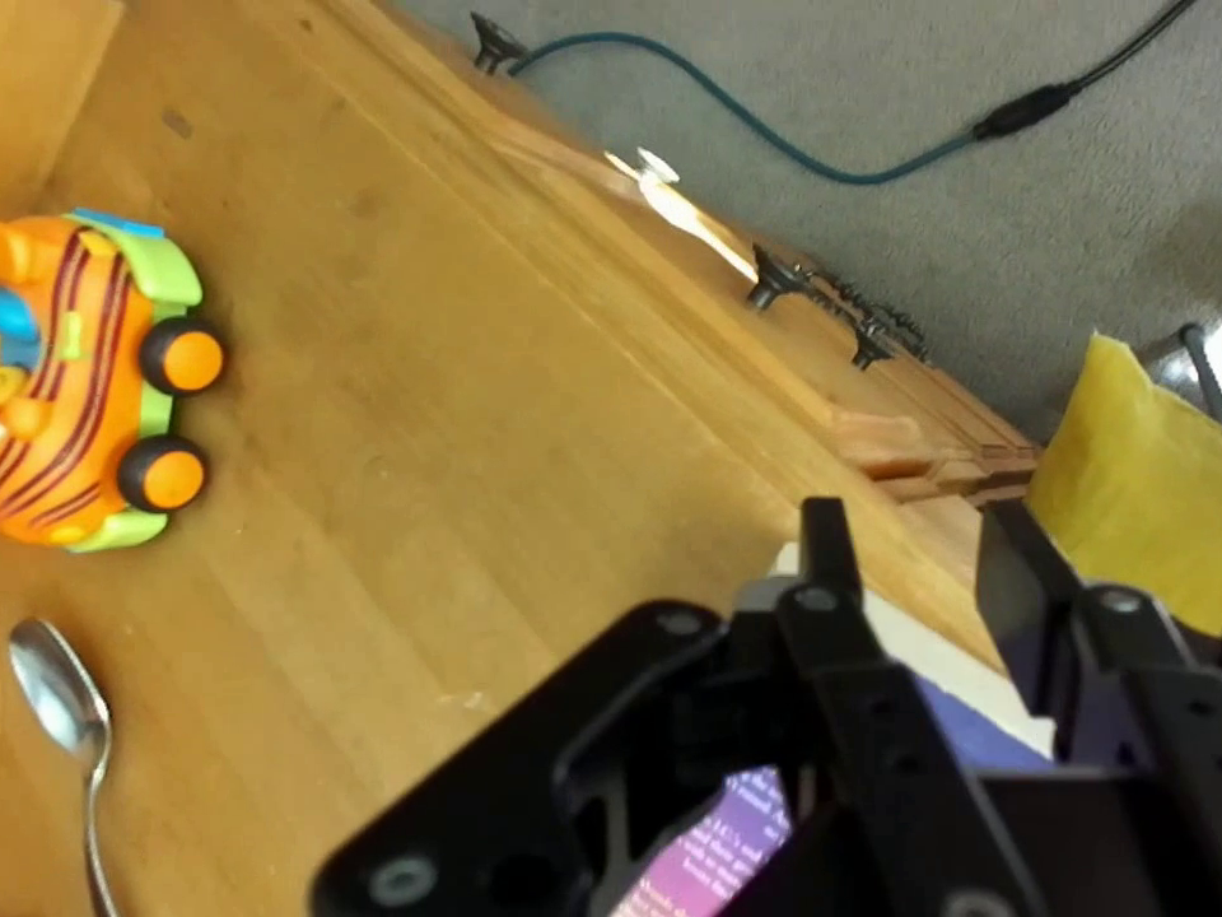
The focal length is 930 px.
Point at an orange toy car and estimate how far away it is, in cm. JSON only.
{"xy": [45, 399], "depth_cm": 31.0}
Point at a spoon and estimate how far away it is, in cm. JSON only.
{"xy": [55, 683], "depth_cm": 36.5}
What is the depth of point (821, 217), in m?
1.040
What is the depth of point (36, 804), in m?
0.396
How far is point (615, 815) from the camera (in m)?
0.103
